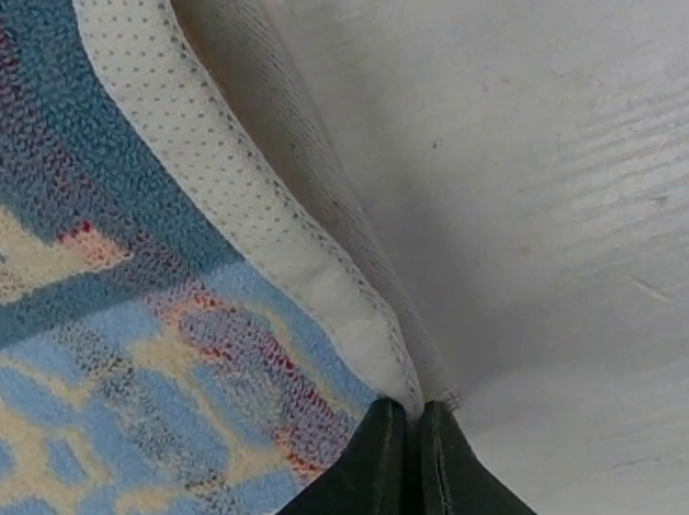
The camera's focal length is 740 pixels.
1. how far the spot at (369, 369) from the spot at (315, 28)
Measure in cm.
About 6.5 cm
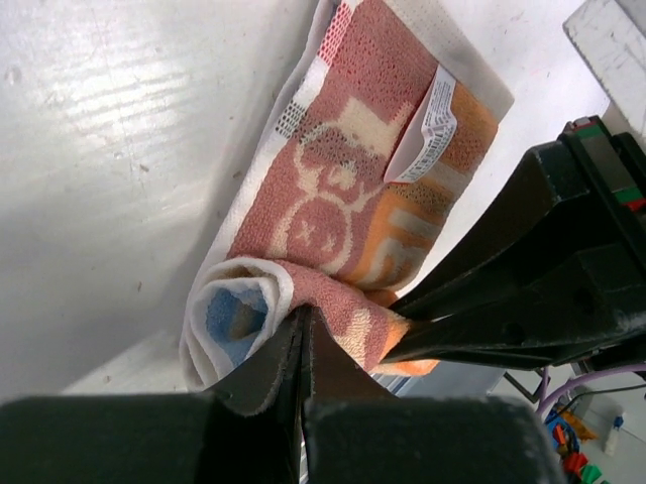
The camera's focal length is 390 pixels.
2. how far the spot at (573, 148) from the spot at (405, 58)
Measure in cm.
About 7.0 cm
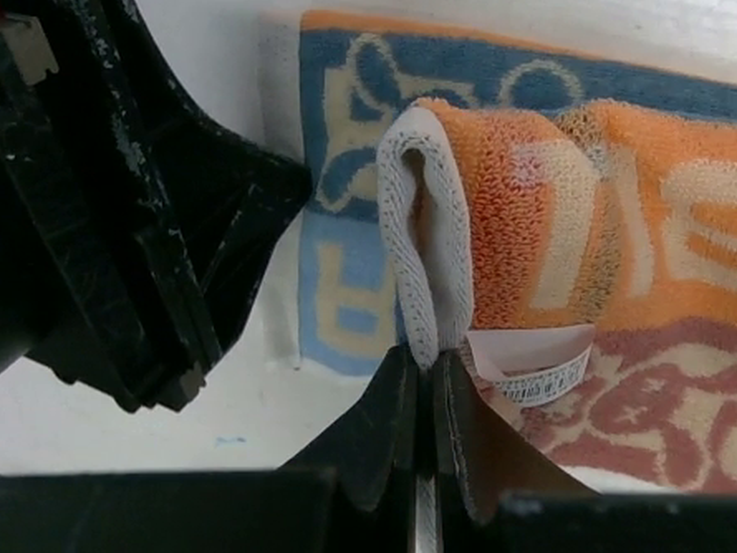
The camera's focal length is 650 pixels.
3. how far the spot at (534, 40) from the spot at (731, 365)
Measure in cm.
About 11.2 cm
